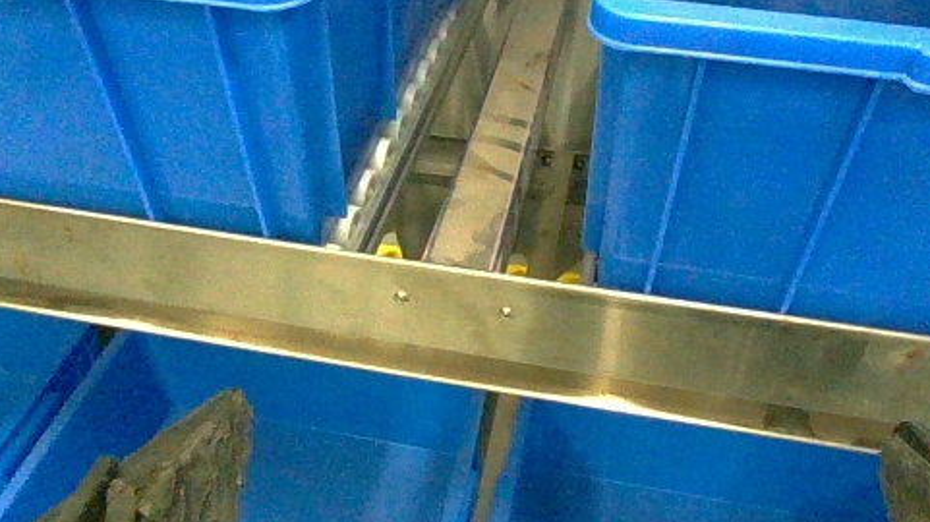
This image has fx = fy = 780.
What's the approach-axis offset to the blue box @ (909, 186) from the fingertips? 21.3cm
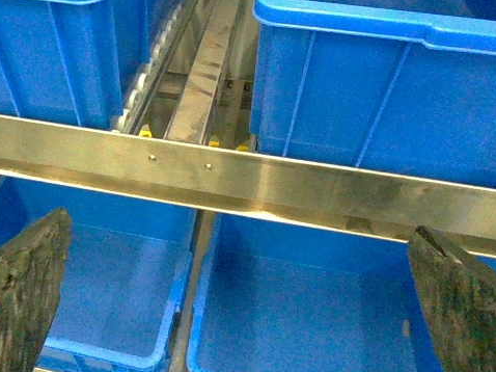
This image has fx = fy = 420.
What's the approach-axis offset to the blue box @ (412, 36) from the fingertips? 19.1cm
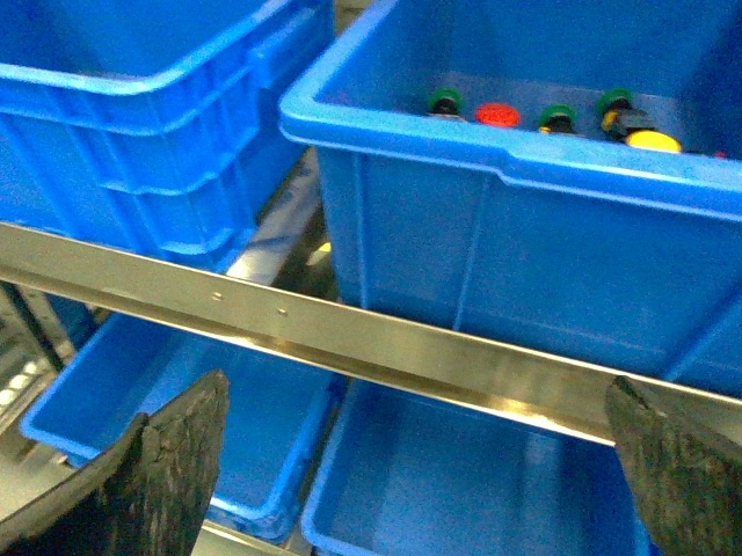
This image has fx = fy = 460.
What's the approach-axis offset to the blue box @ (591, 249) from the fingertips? 13.2cm
